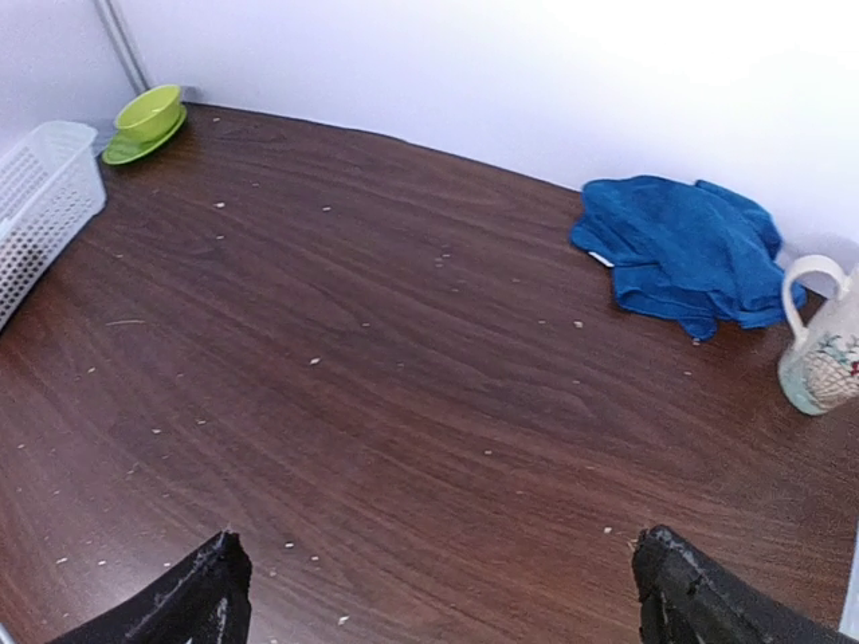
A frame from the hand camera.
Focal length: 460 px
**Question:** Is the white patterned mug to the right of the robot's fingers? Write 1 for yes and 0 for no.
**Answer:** 1

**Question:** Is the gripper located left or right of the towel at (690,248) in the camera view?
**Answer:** Left

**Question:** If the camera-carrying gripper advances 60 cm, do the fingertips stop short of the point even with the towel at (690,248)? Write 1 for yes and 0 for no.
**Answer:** 0

